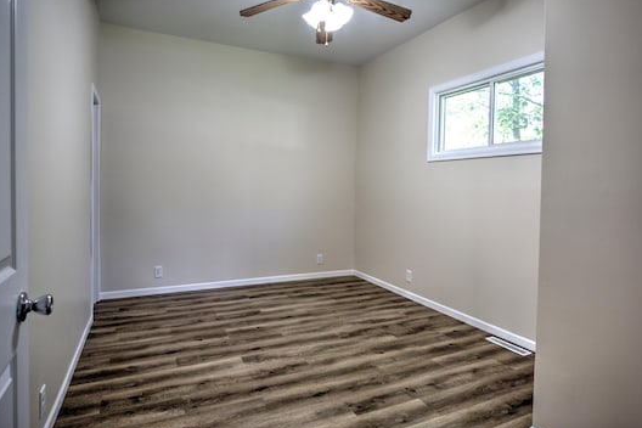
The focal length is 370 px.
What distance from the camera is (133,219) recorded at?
13.0ft

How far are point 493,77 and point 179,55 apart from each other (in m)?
3.22

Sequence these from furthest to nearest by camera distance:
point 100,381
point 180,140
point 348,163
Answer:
point 348,163
point 180,140
point 100,381

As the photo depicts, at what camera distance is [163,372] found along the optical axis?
2.44 m

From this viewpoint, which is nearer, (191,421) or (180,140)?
(191,421)

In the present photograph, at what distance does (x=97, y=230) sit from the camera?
3.76m

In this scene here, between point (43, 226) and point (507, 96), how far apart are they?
132 inches

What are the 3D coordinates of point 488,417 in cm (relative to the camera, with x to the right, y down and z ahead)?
(89, 108, 205)

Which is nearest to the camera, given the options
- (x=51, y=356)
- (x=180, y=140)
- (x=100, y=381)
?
(x=51, y=356)

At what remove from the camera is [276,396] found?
2188 mm

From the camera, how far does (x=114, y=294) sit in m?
3.94

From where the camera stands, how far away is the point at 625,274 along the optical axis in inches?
57.7

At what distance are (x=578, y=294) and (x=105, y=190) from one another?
13.2 feet

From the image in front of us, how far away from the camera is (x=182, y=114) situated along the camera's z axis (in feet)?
13.5

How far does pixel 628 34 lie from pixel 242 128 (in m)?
3.67

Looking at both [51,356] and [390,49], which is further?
[390,49]

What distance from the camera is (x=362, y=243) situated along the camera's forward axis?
16.5 ft

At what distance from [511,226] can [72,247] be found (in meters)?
3.18

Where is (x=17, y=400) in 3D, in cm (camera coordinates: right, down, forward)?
(-70, 43, 87)

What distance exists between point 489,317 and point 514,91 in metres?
1.92

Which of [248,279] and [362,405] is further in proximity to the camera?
[248,279]

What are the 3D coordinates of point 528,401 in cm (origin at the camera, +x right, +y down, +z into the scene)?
(118, 107, 219)

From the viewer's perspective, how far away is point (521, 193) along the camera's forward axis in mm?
2938
